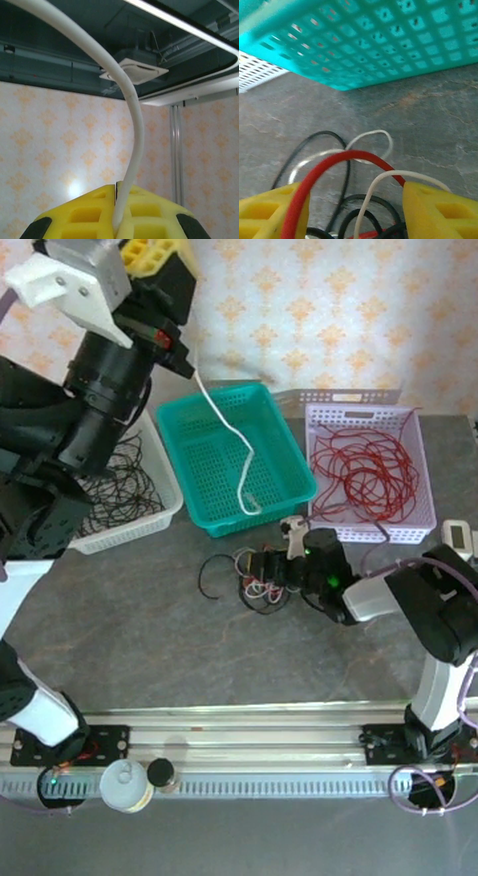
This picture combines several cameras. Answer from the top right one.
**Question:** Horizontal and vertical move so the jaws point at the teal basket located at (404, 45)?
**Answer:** 26 millimetres to the right / 62 millimetres up

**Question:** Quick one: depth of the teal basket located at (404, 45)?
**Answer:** About 108 millimetres

